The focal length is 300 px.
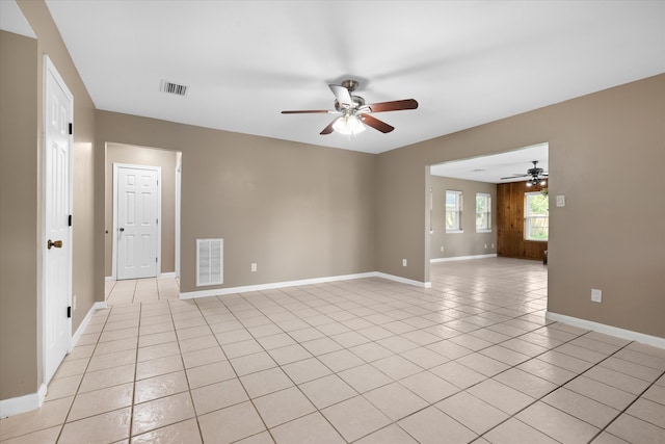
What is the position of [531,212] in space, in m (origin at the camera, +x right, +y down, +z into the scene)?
(6.21, -0.29, 9.45)

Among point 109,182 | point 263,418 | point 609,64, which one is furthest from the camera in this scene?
point 109,182

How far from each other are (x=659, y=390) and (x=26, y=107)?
453 centimetres

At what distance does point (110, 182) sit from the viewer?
552cm

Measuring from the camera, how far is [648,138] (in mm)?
2920

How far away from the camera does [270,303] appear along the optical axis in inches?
167

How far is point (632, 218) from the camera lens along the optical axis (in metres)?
3.01

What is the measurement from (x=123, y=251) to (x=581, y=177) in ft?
23.3

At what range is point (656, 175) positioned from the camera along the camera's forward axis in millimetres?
2873

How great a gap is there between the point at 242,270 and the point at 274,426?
133 inches

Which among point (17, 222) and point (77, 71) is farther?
point (77, 71)

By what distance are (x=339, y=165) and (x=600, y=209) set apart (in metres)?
3.89

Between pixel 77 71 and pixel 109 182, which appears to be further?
pixel 109 182

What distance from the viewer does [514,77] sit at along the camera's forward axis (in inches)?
115

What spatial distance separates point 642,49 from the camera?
244cm

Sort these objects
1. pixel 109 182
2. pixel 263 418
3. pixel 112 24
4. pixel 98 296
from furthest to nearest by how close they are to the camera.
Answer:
pixel 109 182, pixel 98 296, pixel 112 24, pixel 263 418

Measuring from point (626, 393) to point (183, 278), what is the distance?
189 inches

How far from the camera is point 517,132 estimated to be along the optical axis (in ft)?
12.8

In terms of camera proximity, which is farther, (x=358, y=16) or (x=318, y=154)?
(x=318, y=154)

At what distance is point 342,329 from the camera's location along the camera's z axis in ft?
10.6

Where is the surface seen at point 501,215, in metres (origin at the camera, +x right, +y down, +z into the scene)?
(5.66, -0.21, 10.16)

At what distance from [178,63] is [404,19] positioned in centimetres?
201

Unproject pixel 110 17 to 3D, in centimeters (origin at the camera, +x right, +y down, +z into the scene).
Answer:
(-155, -143, 212)
